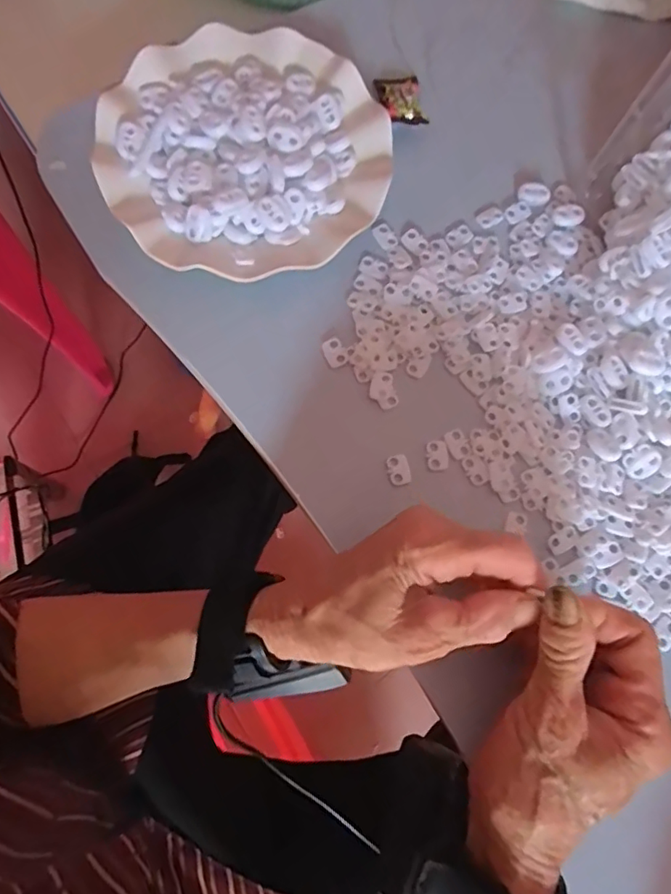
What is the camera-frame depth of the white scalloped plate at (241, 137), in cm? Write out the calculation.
Edge pixels: (92, 152), (392, 152)
Actual span parallel to the image plane ≈ 19.5 cm
Apparent span = 392 - 92 = 300 px
Focal length ≈ 560 px
Depth = focal length * actual span / apparent span = 560 * 19.5 / 300 = 36.4 cm
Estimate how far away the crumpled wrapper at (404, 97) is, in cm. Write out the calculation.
Edge pixels: (373, 81), (428, 123)
Actual span parallel to the image plane ≈ 4.9 cm
Apparent span = sqrt((428 - 373)^2 + (123 - 81)^2) = 69 px
Depth = focal length * actual span / apparent span = 560 * 4.9 / 69 = 39.8 cm
